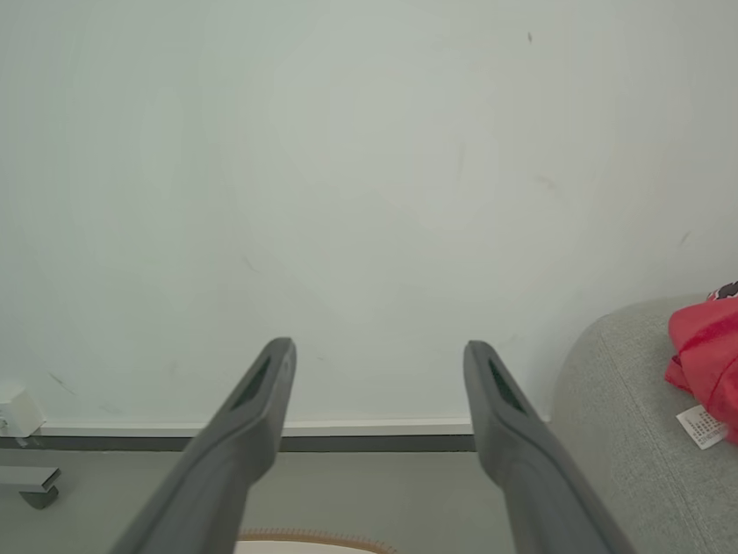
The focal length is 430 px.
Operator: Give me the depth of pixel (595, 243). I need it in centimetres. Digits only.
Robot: 53.8
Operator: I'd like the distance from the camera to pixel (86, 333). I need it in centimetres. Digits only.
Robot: 76.1
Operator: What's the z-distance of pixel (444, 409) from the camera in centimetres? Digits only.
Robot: 68.5
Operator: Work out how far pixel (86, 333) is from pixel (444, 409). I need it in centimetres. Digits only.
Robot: 64.4
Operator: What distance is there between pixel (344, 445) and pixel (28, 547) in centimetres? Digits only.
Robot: 56.4
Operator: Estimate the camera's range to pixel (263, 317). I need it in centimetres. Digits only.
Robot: 67.9
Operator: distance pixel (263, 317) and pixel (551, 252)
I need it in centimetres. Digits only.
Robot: 43.5
